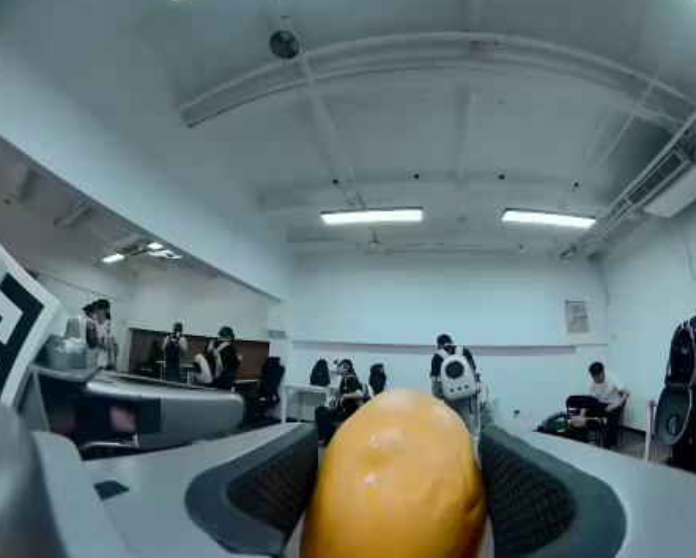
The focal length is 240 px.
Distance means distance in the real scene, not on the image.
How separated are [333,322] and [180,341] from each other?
3601 mm

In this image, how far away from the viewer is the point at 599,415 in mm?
1699

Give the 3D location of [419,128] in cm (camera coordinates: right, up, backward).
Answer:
(75.9, 177.2, -250.8)

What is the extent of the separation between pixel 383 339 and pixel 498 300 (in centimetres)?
225.1

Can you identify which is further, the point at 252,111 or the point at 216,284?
the point at 216,284

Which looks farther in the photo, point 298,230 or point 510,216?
point 298,230

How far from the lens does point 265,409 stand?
4.030m

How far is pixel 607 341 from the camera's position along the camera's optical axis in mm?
2730

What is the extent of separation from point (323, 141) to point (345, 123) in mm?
387

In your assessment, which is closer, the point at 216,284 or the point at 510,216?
the point at 510,216

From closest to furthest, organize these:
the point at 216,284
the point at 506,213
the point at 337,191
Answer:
the point at 506,213 → the point at 337,191 → the point at 216,284

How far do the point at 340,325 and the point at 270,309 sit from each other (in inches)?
59.56

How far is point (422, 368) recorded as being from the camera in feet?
12.638

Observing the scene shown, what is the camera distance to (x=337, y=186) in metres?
3.658

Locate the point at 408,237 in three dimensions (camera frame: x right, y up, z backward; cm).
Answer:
(115.6, 83.1, -454.3)

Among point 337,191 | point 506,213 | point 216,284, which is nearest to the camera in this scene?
point 506,213

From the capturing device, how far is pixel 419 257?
4517mm

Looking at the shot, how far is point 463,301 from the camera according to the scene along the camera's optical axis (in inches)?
155.99

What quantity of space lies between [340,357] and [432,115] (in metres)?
4.006

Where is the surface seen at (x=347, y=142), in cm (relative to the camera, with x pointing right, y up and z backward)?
(-5.4, 172.4, -290.5)

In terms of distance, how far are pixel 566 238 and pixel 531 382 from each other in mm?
2765

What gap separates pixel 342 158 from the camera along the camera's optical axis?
2989 millimetres

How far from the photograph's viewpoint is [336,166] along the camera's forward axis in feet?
10.328
